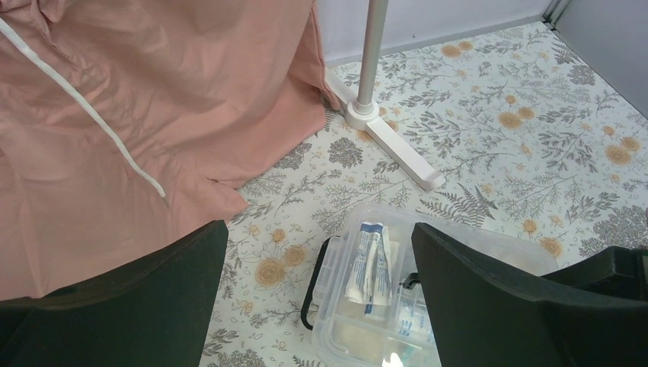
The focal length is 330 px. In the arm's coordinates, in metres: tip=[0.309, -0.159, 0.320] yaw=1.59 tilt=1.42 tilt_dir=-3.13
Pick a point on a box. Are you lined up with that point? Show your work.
Box: at (356, 340)
Going straight down, the gripper lands at: (319, 310)
Gap right in the image ≈ 0.035 m
Gap up in the image ≈ -0.026 m
Image right, in the arm's axes = (cos(yaw), sin(yaw)) = (cos(1.59), sin(1.59)) = (-0.019, 1.000)
Image up, in the arm's axes = (-sin(yaw), cos(yaw)) = (-1.000, -0.019)
Move = gap right × image right + gap up × image up = 0.035 × (-0.019, 1.000) + (-0.026) × (-1.000, -0.019) = (0.025, 0.035) m
New position = tip + move = (0.309, -0.159) + (0.025, 0.035) = (0.334, -0.124) m
Distance to move = √(0.025² + 0.035²) = 0.043 m
Lined up (within 0.02 m)? 0.043 ≥ 0.02, so no
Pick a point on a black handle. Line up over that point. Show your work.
Black handle: at (302, 313)
Going straight down, the gripper lands at: (319, 310)
Gap right in the image ≈ -0.020 m
Gap up in the image ≈ 0.019 m
Image right, in the arm's axes = (cos(yaw), sin(yaw)) = (cos(1.59), sin(1.59)) = (-0.019, 1.000)
Image up, in the arm's axes = (-sin(yaw), cos(yaw)) = (-1.000, -0.019)
Move = gap right × image right + gap up × image up = -0.020 × (-0.019, 1.000) + 0.019 × (-1.000, -0.019) = (-0.019, -0.020) m
New position = tip + move = (0.309, -0.159) + (-0.019, -0.020) = (0.290, -0.179) m
Distance to move = √((-0.019)² + (-0.020)²) = 0.028 m
Lined up before moving (within 0.02 m)? 0.028 ≥ 0.02, so no
